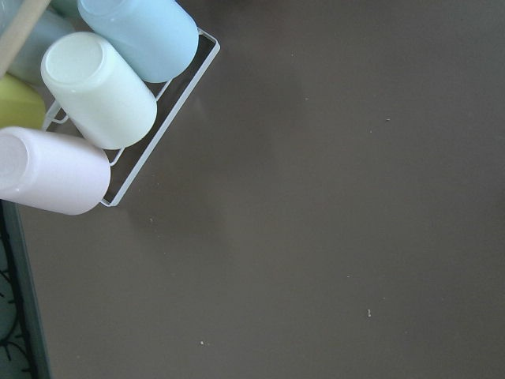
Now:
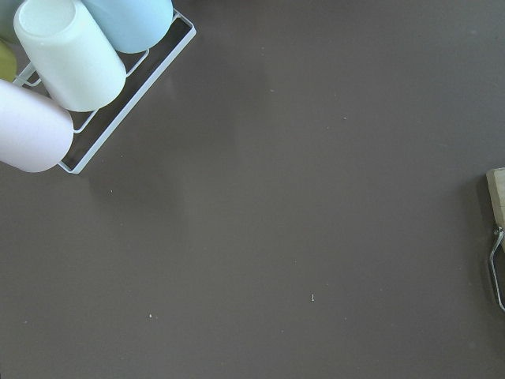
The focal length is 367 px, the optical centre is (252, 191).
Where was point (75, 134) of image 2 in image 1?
[111, 169]
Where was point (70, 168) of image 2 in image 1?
[108, 201]
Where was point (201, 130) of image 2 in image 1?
[236, 148]
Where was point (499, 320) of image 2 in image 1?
out of view
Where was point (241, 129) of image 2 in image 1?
[277, 142]
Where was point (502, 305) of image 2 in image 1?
out of view
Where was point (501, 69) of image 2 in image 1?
out of view
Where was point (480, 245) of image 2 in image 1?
out of view
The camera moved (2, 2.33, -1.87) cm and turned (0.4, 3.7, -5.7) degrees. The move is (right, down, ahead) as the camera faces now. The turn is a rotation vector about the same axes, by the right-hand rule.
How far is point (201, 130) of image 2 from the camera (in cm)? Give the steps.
Same point in image 1: (236, 148)
Lens distortion: small
Corrected for the turn = (236, 148) rotated by (-0.4, -3.7, 5.7) degrees = (216, 148)
Shift in y = 148 - 130 = 18 px
Pixels from centre = 148 - 191 = -43 px
Depth = (focal length * move down - pixels from centre * move ahead) / shift = (367 * 2.33 - (-43) * (-1.87)) / 18 = (855.11 - 80.41) / 18 = 774.7 / 18 = 43.0 cm
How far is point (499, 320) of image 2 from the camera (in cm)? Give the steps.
Same point in image 1: out of view, so can't triangulate
Depth by eye: about 40.0 cm
